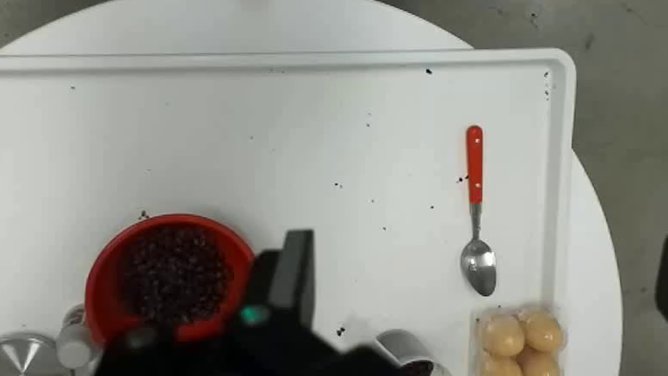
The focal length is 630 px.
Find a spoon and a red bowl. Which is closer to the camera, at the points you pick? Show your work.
Spoon: at (478, 257), depth ≈ 71.7 cm
Red bowl: at (110, 319), depth ≈ 61.0 cm
Compare the depths: 61.0 < 71.7
Answer: red bowl
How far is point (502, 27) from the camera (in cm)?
144.7
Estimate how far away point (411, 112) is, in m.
0.67
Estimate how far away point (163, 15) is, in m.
0.59
